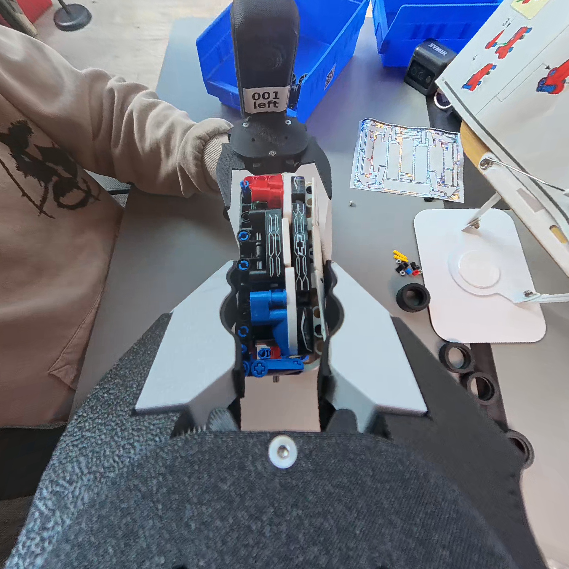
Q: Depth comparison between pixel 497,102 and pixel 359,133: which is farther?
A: pixel 359,133
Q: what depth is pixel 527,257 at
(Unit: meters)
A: 0.391 metres
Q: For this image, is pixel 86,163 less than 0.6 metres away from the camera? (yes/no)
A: yes
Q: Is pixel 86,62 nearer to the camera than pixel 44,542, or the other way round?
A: pixel 44,542
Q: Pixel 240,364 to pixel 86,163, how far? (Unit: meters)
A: 0.469 metres
